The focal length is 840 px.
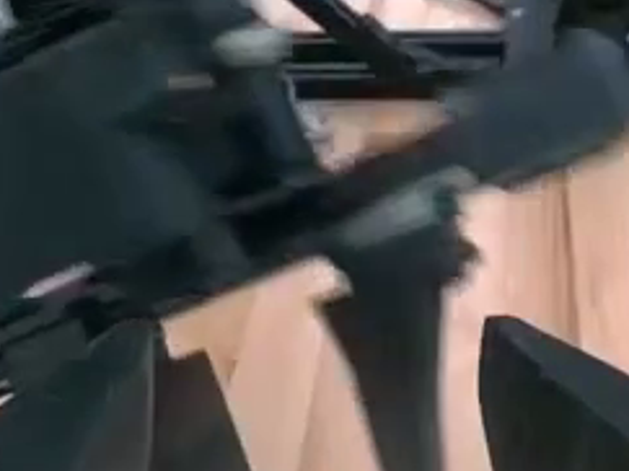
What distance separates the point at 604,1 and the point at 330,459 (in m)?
0.37

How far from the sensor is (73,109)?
0.413 ft

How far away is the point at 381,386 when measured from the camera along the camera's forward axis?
17.1cm

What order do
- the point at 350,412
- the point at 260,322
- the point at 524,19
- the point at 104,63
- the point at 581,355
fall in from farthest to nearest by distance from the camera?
1. the point at 524,19
2. the point at 260,322
3. the point at 350,412
4. the point at 104,63
5. the point at 581,355

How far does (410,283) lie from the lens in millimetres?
163

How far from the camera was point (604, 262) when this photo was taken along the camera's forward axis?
50.9 centimetres

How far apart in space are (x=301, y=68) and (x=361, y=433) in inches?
13.15

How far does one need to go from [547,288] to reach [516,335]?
0.41 meters

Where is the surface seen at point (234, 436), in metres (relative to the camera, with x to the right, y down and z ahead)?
(-0.020, 0.050, 0.211)

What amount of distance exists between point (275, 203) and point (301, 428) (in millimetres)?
289

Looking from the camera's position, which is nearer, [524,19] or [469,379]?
[469,379]

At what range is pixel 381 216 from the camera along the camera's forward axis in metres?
0.17

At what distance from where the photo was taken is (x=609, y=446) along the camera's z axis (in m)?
0.08

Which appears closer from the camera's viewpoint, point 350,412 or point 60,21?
point 60,21

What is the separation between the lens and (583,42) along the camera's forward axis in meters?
0.15

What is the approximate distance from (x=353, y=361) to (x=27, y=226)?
0.232 ft

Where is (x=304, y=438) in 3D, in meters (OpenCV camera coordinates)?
(-0.006, 0.103, 0.433)

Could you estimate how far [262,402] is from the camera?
451mm

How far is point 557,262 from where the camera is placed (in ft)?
1.68

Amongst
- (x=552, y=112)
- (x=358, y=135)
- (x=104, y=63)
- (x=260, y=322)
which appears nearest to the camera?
(x=104, y=63)

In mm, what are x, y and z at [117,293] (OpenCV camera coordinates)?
(-42, 12, 178)

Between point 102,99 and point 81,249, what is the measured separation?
25 millimetres
